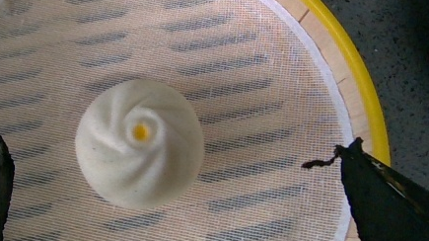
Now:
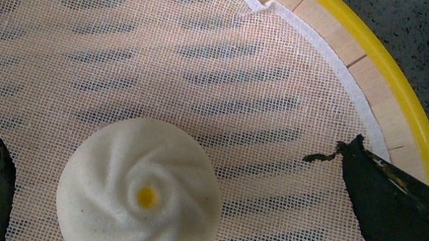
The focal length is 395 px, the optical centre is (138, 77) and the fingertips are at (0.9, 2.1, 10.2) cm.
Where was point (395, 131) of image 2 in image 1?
[340, 68]
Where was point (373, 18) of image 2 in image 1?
out of view
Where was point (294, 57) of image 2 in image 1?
[258, 21]
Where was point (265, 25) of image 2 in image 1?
out of view
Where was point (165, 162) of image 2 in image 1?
[153, 106]
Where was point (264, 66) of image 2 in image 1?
[235, 31]
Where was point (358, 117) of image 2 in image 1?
[313, 61]
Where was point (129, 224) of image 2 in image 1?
[129, 153]
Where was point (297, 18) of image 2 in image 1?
out of view
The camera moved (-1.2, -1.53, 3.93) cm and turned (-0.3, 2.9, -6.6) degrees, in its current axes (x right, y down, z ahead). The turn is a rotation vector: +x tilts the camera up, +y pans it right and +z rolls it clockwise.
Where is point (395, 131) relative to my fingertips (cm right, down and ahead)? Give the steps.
Match in image 1: (340, 68)
Lens distortion: small
With the camera's turn undone = (340, 68) rotated by (0.3, -2.9, 6.6) degrees = (315, 88)
Disparity in x = 315 − 395 = -80 px
Pixels from centre = 315 − 138 = 177 px
Depth = (focal length × move right − pixels from centre × move ahead) ÷ disparity = (395 × (-1.2) − 177 × 3.93) ÷ (-80) = (-474 − 695.61) ÷ (-80) = -1169.61 ÷ (-80) = 14.6 cm
Right of the camera = (x − centre x) × depth ÷ focal length = (395 − 138) × 14.6 ÷ 395 = 9.5 cm
Down from the camera = (y − centre y) × depth ÷ focal length = (131 − 77) × 14.6 ÷ 395 = 2.0 cm
Offset = (right, down, depth) − fingertips = (9.5, 2.0, 14.6) − (0.9, 2.1, 10.2) = (8.6, -0.1, 4.4) cm
If I closed now, would that point be between the fingertips? no
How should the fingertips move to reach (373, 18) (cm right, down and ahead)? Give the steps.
Match in image 1: out of view, so can't triangulate
Depth ≈ 22.3 cm
Right of the camera = (x − centre x) × depth ÷ focal length = (373 − 138) × 22.3 ÷ 395 = 13.3 cm
Down from the camera = (y − centre y) × depth ÷ focal length = (18 − 77) × 22.3 ÷ 395 = -3.3 cm
Offset = (right, down, depth) − fingertips = (13.3, -3.3, 22.3) − (0.9, 2.1, 10.2) = (12.4, -5.4, 12.1) cm
If I closed now, would that point be between the fingertips? no
